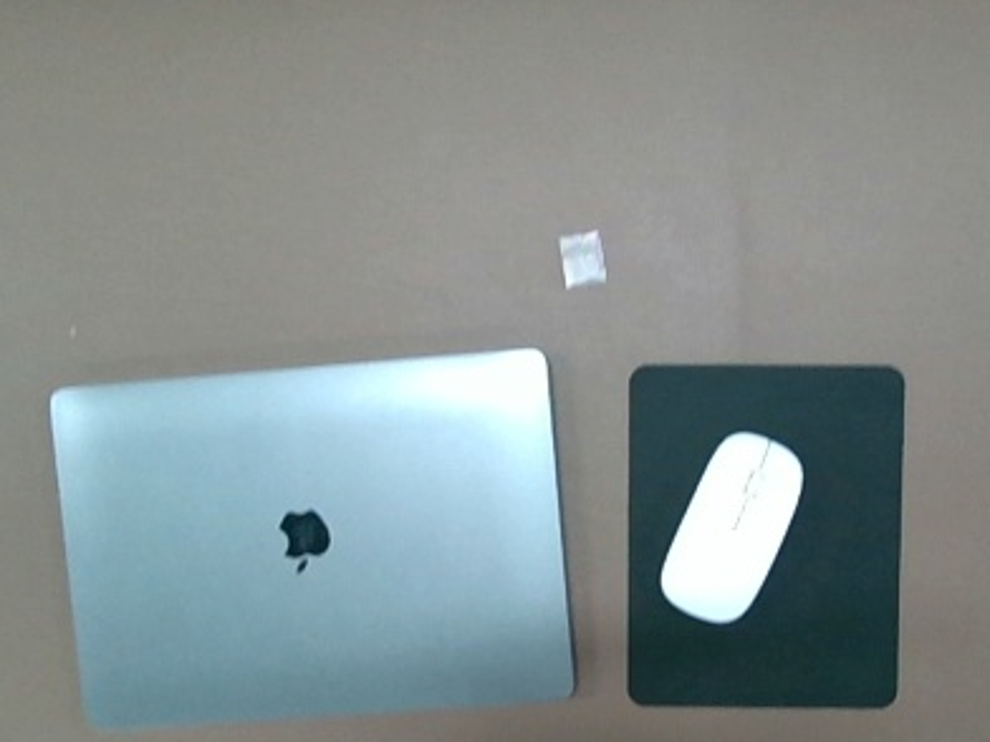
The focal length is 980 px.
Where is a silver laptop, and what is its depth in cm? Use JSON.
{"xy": [322, 541], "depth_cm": 58.1}
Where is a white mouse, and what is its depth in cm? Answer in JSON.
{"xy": [743, 503], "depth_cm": 58.3}
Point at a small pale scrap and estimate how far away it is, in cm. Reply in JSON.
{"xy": [582, 251], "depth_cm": 57.8}
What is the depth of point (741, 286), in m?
0.577
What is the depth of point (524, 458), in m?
0.575
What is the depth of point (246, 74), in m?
0.576
